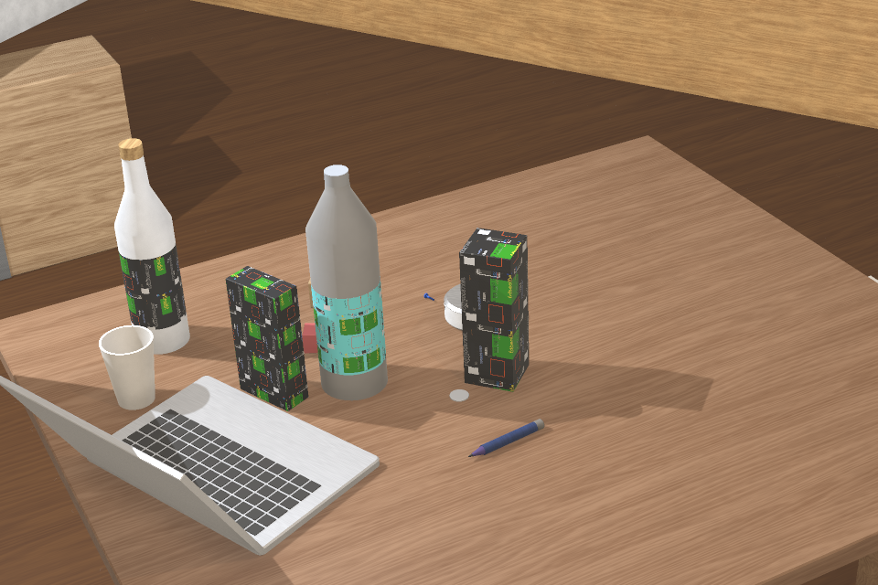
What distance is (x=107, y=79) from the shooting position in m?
3.742

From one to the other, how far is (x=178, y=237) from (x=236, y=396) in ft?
6.911

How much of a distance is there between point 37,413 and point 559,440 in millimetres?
626

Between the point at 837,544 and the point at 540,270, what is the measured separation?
0.685 metres

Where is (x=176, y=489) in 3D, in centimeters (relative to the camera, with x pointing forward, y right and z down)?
(163.4, -28.2, 21.2)

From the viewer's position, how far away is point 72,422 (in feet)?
5.427

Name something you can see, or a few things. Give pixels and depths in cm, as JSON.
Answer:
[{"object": "box", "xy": [267, 337], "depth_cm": 190.3}]

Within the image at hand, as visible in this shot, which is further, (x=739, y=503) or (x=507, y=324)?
(x=507, y=324)

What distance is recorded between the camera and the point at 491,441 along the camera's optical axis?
6.087ft

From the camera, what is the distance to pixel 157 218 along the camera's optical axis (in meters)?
1.984

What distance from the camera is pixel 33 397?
1.694 m

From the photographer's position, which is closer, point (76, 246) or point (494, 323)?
point (494, 323)

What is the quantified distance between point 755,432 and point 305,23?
12.072ft

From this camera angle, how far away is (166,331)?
2059 millimetres

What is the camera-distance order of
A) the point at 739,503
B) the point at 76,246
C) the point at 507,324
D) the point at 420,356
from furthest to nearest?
1. the point at 76,246
2. the point at 420,356
3. the point at 507,324
4. the point at 739,503

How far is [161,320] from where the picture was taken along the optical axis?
6.717 feet

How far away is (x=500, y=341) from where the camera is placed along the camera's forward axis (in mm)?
1927

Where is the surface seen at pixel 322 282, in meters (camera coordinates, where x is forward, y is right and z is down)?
(1.879, -0.144, -0.012)
